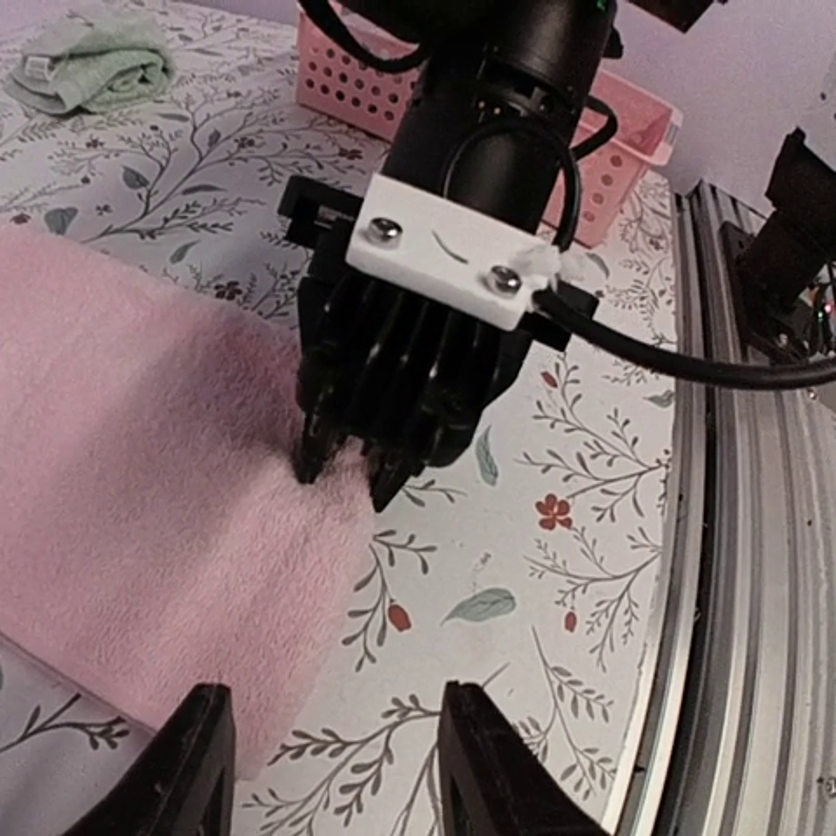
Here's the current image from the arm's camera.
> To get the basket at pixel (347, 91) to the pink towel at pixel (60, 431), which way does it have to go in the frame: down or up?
down
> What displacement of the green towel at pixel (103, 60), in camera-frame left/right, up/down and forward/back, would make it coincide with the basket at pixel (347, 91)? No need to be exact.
right: 179 millimetres, down: 14 millimetres and forward: 48 millimetres
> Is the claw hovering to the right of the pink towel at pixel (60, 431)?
yep
